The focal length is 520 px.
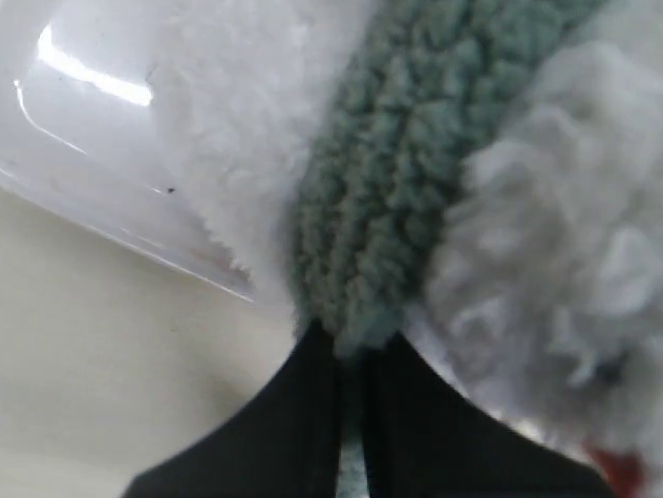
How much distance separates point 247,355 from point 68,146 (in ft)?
0.317

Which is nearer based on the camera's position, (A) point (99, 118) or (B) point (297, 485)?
(B) point (297, 485)

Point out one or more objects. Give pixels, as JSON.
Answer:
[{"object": "green scarf", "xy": [404, 177]}]

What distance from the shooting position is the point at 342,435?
102 mm

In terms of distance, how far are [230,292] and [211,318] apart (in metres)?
0.012

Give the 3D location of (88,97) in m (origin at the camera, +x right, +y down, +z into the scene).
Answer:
(-0.077, -0.048, 0.162)

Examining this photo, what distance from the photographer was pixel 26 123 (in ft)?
0.521

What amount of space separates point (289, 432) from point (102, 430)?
14.4 cm

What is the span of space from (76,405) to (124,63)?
0.379ft

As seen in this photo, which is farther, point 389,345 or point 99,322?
point 99,322

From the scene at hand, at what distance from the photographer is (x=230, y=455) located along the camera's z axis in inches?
2.47

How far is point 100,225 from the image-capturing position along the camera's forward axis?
6.79 inches

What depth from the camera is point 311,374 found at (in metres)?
0.087

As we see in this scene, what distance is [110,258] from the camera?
0.176m

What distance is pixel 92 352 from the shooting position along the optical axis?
0.180 metres

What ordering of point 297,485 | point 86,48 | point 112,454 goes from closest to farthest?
1. point 297,485
2. point 86,48
3. point 112,454

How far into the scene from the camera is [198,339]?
0.193 meters

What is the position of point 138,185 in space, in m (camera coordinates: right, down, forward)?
(-0.065, -0.021, 0.173)
